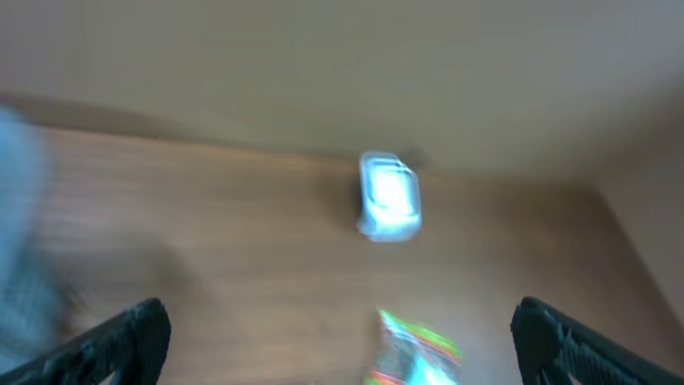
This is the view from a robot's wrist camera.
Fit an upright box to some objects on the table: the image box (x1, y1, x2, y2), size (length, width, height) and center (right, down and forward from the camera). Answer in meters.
1. light blue plastic container: [358, 152, 421, 242], [0.124, 0.117, 0.089], [0.081, 0.010, 0.630] m

